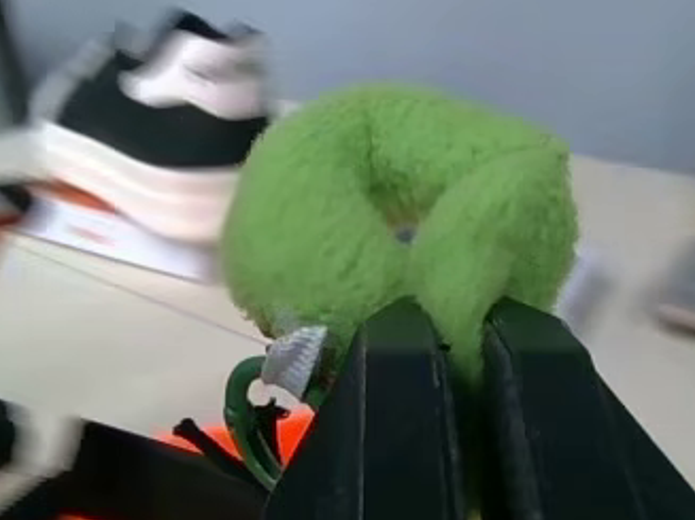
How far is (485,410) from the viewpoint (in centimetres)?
8.4

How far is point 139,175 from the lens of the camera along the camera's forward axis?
47.9cm

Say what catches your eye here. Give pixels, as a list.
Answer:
- fuzzy green ring (400, 194)

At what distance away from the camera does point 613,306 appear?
1.517 ft

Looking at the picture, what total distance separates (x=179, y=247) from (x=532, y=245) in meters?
0.405

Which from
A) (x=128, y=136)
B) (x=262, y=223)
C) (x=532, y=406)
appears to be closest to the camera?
(x=532, y=406)

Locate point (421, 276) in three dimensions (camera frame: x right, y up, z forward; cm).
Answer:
(0.9, -0.2, 9.4)

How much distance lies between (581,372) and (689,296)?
39.2 centimetres

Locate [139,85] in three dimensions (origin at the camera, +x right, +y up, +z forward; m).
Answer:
(-0.112, 0.095, 0.462)

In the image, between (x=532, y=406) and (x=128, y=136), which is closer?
(x=532, y=406)

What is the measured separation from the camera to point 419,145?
4.32 inches

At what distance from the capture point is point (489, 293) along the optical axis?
90 millimetres

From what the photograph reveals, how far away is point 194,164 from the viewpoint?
0.457 metres

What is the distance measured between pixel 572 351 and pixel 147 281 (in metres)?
0.434

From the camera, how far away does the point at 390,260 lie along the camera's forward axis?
9.7 cm

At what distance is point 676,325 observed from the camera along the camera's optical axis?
1.444ft

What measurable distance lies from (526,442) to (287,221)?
0.150 ft

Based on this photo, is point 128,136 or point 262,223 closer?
point 262,223
